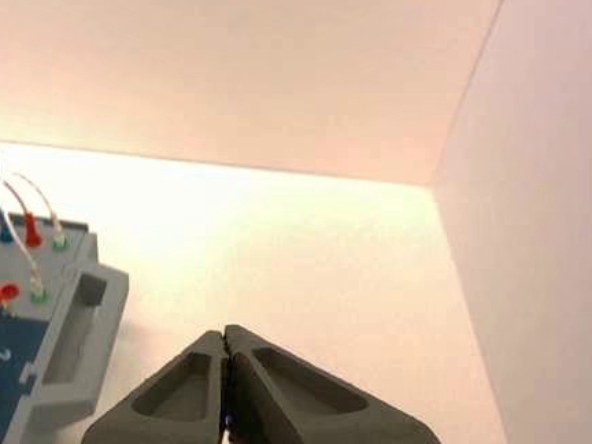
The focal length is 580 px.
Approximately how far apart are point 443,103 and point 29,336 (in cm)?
49.8

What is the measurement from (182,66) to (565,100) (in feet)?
1.186

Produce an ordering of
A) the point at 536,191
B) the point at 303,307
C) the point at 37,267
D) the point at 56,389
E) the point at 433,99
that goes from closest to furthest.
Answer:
the point at 56,389
the point at 37,267
the point at 536,191
the point at 303,307
the point at 433,99

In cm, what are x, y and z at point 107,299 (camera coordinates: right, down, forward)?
(-14.2, 5.8, 42.1)

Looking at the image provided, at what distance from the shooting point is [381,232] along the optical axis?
0.670m

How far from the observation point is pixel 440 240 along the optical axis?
0.675 m

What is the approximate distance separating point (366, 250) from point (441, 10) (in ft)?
0.814

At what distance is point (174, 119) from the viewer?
67.0cm

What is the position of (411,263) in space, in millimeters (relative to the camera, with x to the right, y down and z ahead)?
(116, 45, 639)

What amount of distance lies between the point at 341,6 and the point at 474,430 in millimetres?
412

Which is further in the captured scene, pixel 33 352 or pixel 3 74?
pixel 3 74

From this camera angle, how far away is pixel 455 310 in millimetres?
600

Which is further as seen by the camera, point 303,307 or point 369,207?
point 369,207

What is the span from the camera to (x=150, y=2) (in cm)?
58.7

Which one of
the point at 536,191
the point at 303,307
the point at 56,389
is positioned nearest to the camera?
the point at 56,389

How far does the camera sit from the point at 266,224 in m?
0.646

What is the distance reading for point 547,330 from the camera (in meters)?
0.473

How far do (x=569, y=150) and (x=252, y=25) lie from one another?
31.5 centimetres

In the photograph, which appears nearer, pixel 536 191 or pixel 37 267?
pixel 37 267

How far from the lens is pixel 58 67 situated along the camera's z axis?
2.036 feet

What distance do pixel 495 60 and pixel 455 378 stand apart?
30.8 centimetres

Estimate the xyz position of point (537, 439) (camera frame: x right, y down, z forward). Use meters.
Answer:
(0.176, 0.162, 0.464)

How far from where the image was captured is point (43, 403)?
1.135 feet
